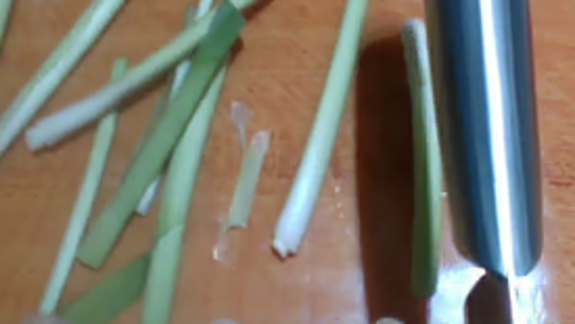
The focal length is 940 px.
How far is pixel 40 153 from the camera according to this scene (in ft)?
1.110

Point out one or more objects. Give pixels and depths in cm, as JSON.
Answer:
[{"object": "steel knife", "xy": [471, 65], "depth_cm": 17.7}]

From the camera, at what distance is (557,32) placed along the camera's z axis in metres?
0.339

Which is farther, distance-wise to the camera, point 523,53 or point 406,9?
point 406,9

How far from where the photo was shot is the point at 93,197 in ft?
1.086

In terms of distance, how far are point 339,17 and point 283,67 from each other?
0.028 meters

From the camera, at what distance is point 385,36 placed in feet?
1.123

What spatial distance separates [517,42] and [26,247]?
0.209 metres

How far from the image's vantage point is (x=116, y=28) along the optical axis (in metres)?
0.350

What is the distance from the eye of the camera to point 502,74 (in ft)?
0.575

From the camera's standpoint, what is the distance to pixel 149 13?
0.350 metres

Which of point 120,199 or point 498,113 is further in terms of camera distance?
point 120,199

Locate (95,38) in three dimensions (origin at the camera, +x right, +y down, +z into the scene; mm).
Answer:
(-69, -44, 348)

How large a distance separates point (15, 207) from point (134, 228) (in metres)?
0.043

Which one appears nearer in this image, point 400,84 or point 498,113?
point 498,113

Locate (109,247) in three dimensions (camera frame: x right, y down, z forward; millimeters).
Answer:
(-60, 29, 325)

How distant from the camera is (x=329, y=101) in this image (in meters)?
0.330

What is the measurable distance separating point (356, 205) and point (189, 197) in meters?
0.058
